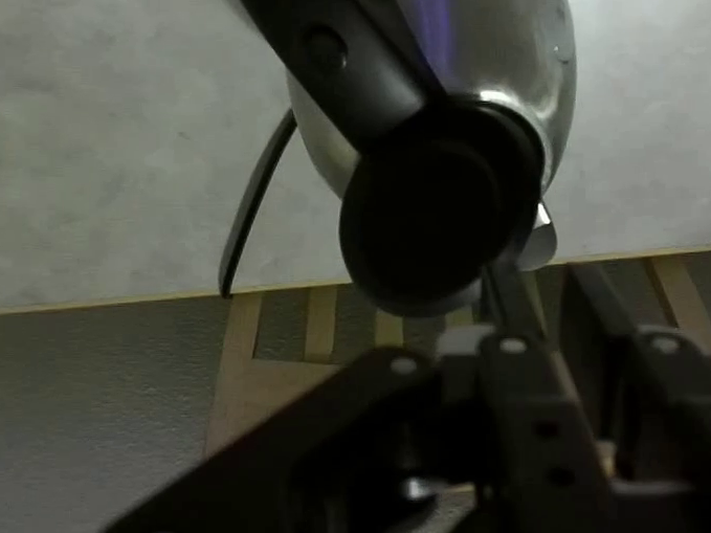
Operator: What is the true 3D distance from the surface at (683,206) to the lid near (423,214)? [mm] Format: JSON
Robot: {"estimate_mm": 380}
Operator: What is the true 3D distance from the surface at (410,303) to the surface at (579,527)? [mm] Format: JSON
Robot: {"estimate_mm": 270}
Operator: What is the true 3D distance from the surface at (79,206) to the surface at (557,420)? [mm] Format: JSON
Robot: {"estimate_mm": 571}
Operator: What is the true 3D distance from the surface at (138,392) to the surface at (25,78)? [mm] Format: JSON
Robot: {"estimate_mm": 341}
